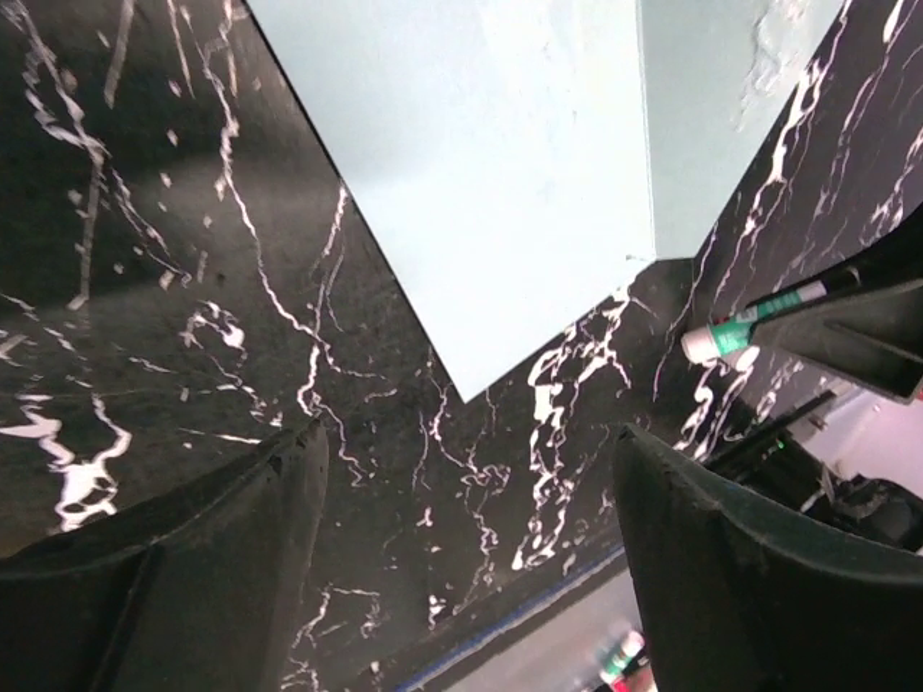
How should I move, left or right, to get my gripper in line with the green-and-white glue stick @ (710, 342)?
right
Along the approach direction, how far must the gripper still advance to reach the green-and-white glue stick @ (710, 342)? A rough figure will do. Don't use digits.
one hundred forty-three millimetres
